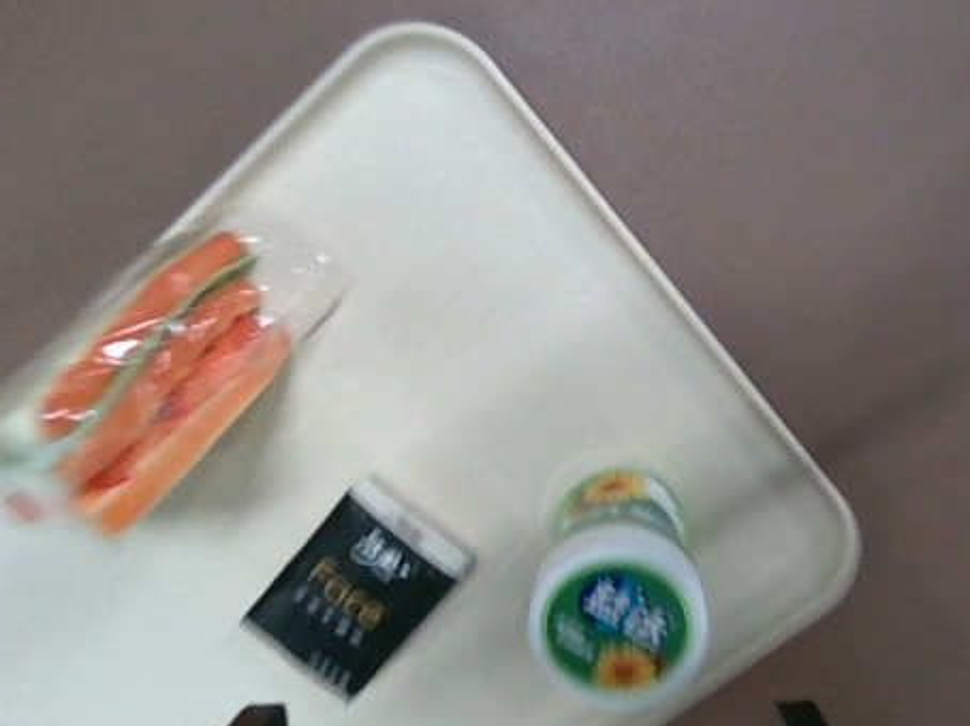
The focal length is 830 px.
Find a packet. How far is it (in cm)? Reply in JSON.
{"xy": [90, 436], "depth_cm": 23.0}
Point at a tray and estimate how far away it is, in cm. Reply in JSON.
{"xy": [507, 351], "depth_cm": 31.1}
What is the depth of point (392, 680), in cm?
34.9
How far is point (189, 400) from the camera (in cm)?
26.3
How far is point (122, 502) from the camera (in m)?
0.23
